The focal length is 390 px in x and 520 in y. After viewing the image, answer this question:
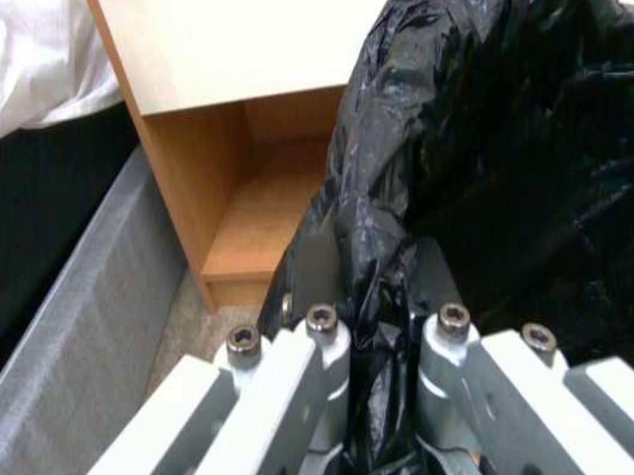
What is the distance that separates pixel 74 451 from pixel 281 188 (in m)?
0.415

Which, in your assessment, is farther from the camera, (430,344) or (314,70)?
(314,70)

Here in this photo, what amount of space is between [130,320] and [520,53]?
527mm

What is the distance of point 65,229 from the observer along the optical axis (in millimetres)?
487

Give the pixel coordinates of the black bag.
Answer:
(551, 141)

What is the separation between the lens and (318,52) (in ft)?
1.322

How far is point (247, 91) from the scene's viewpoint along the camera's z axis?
1.434 feet

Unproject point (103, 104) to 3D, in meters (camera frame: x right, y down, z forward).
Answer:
(-0.278, -0.130, 0.508)

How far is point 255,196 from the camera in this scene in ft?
2.296

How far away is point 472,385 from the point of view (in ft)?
0.285

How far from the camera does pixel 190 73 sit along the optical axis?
17.24 inches

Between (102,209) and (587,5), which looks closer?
(587,5)

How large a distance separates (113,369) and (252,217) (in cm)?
27.1

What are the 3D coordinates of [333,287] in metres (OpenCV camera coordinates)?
(0.004, 0.010, 0.106)

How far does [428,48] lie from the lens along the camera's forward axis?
13.7 centimetres

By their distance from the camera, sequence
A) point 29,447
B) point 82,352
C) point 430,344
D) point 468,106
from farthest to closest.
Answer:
point 82,352
point 29,447
point 468,106
point 430,344

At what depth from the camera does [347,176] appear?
0.126m

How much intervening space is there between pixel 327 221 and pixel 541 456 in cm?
7.9
